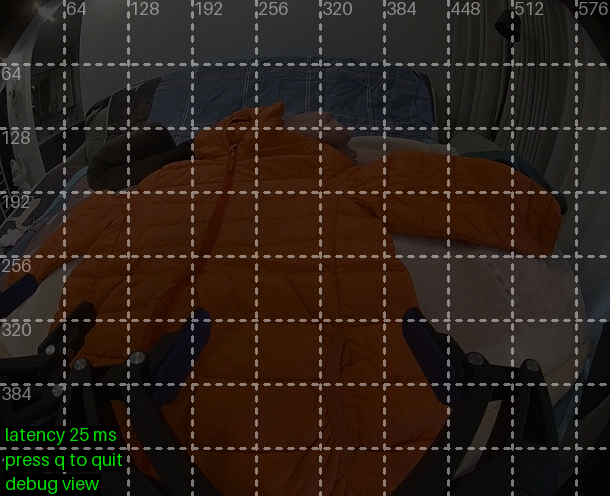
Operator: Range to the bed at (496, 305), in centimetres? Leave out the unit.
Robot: 19.5
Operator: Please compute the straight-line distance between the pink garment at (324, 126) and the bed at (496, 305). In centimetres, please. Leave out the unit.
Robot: 44.0
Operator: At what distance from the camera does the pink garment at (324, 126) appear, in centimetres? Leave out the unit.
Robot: 44.7
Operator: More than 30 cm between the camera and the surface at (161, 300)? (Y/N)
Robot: N
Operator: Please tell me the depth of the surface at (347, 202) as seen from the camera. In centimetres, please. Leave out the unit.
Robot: 31.7
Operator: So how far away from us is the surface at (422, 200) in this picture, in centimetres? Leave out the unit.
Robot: 29.7
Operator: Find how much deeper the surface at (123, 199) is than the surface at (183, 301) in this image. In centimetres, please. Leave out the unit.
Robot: 15.7
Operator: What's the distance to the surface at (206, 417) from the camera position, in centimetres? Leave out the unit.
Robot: 10.8
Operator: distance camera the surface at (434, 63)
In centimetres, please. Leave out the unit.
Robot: 98.6
